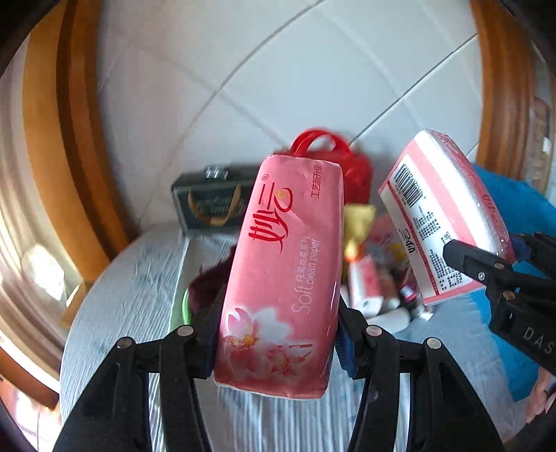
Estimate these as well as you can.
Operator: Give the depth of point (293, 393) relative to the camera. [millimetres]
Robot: 71 millimetres
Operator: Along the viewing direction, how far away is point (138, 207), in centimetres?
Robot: 58.5 centimetres
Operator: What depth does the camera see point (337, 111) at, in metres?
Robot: 0.534 metres
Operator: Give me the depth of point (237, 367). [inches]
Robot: 2.9 inches
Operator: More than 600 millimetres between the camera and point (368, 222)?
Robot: No
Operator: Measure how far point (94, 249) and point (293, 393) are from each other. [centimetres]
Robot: 76.1 centimetres
